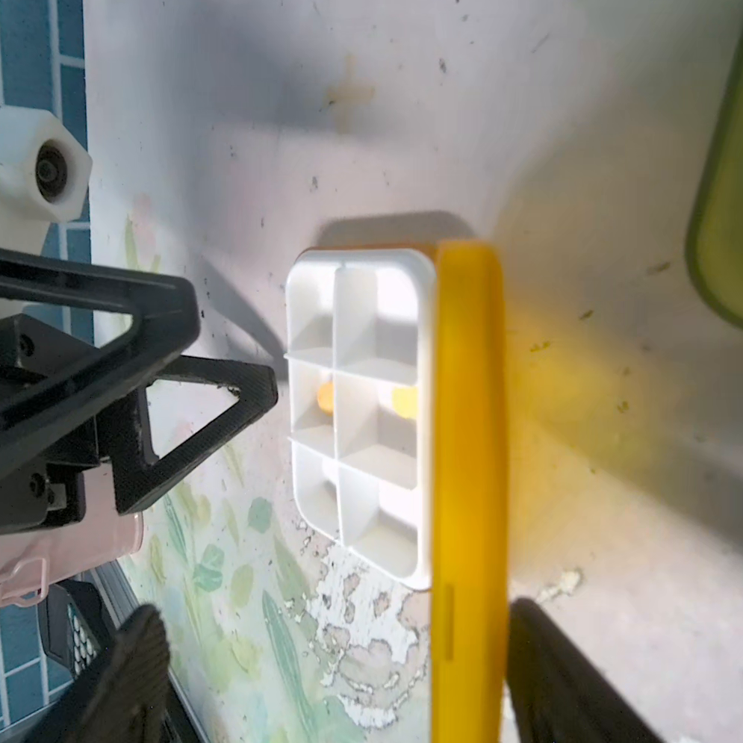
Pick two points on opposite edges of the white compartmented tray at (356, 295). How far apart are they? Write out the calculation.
Actual size ~ 9.5 cm
Edge pixels: (356, 554), (361, 250)
Size in the image = sqrt((361 - 356)**2 + (554 - 250)**2) = 304 px
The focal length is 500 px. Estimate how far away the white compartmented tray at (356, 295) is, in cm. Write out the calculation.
Depth = focal length * actual size / size in the image = 500 * 9.5 / 304 = 15.6 cm
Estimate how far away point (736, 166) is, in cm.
9.2
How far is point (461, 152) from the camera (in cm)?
13.6
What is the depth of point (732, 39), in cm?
9.1
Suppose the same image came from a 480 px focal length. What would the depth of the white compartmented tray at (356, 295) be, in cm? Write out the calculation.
Depth = focal length * actual size / size in the image = 480 * 9.5 / 304 = 15.0 cm
